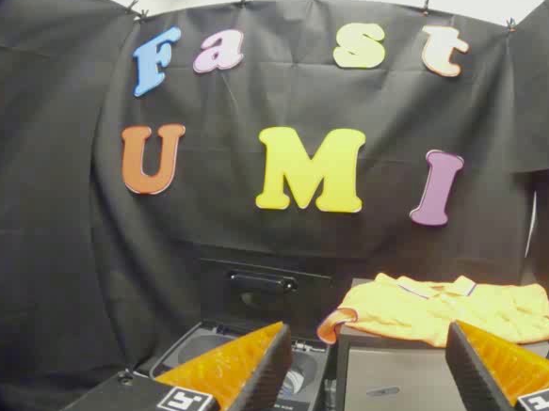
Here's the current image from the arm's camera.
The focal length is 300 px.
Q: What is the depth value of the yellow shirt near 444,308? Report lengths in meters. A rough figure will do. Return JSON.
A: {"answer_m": 0.46}
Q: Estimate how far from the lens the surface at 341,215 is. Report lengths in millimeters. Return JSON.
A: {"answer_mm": 1005}
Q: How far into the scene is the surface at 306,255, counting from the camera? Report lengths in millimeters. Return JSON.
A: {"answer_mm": 1052}
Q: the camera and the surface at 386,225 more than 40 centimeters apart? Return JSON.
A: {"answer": true}
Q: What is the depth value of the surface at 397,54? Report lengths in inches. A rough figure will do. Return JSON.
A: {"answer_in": 37}
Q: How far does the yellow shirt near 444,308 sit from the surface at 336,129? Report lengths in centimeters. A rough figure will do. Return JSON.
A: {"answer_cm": 75}
